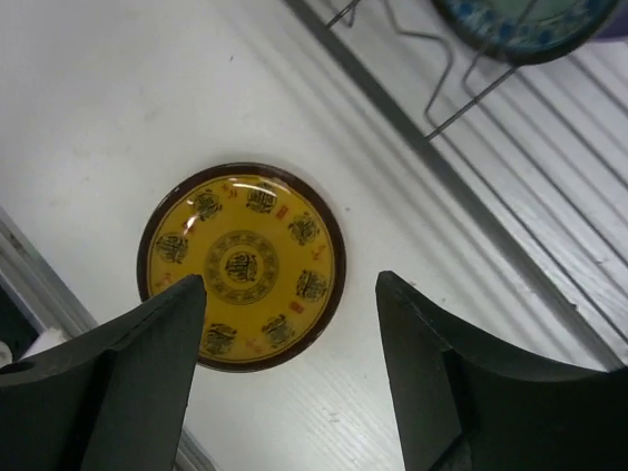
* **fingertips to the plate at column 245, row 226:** 18.9 cm
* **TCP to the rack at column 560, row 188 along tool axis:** 12.2 cm
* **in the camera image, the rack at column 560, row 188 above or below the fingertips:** Above
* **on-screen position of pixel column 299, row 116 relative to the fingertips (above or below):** Above
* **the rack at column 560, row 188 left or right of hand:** Right
